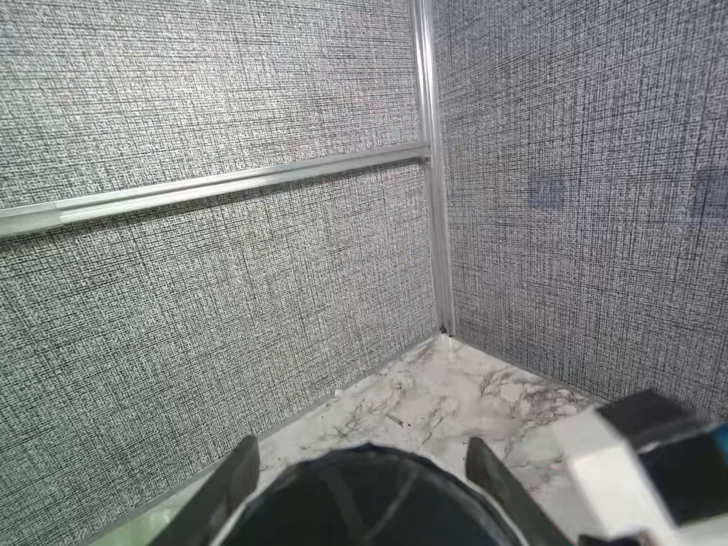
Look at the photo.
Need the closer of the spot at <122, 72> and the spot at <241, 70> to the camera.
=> The spot at <122, 72>.
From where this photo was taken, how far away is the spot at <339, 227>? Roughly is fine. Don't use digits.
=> Twenty-seven inches.
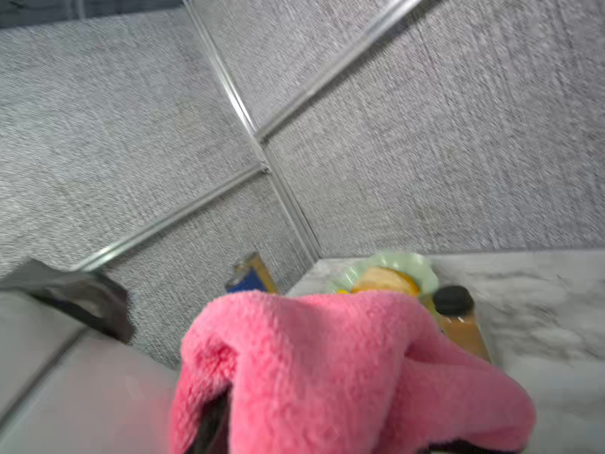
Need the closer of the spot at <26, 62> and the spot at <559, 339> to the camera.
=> The spot at <559, 339>.
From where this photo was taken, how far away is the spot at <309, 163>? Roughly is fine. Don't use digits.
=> Thirty-two inches.
